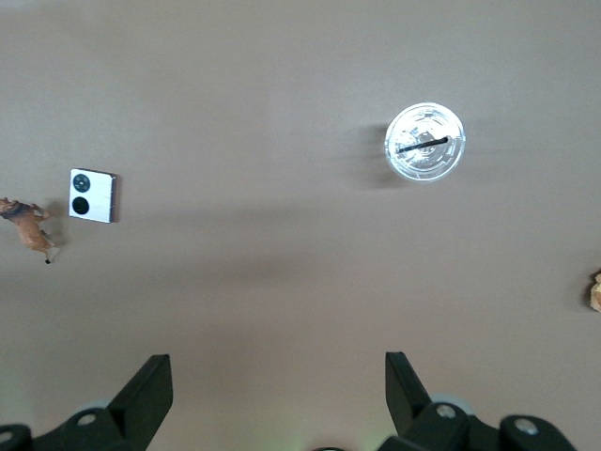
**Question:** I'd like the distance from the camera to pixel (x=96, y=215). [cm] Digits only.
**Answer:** 63.6

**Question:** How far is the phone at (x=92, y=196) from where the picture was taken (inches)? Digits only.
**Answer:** 24.8

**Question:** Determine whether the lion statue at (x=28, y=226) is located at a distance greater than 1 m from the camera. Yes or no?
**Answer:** no

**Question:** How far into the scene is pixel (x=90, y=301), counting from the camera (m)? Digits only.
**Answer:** 0.685

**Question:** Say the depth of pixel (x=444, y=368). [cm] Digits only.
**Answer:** 65.4

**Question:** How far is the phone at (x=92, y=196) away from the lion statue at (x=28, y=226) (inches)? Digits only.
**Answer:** 4.5

